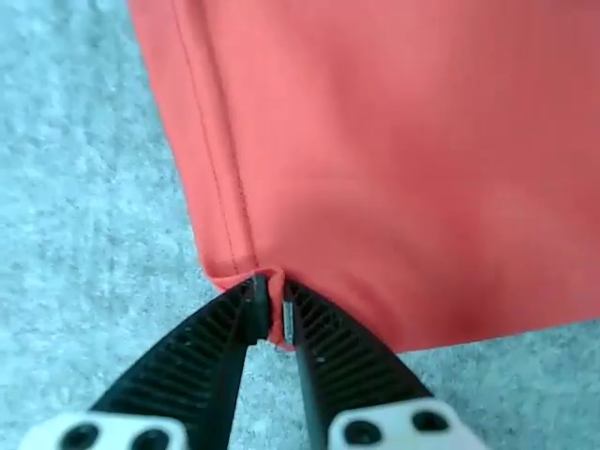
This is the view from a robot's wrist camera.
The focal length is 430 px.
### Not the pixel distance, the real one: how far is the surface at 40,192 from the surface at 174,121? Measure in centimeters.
5.2

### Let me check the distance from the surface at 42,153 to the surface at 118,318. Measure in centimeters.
6.1

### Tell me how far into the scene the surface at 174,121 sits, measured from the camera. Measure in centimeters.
12.8

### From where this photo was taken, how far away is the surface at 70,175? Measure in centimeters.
13.7

